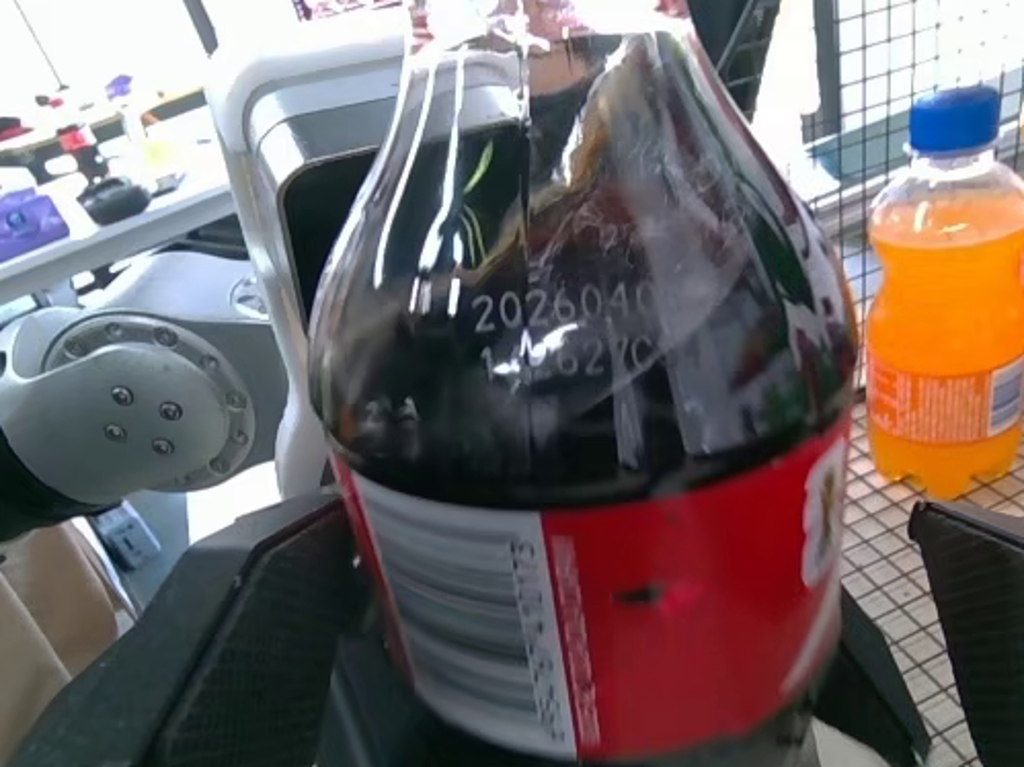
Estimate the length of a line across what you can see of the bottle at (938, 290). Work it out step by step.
True span ≈ 4.9 cm
Edges: (883, 287), (1022, 295)
Span in the image = √((1022 - 883)² + (295 - 287)²) = 139 px
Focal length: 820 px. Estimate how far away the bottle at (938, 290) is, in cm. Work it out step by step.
Depth = focal length × true span / span in the image = 820 × 4.9 / 139 = 28.9 cm
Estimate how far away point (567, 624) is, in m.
0.074
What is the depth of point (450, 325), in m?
0.073
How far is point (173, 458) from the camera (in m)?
0.223
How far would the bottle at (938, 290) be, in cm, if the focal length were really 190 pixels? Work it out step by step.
Depth = focal length × true span / span in the image = 190 × 4.9 / 139 = 6.7 cm
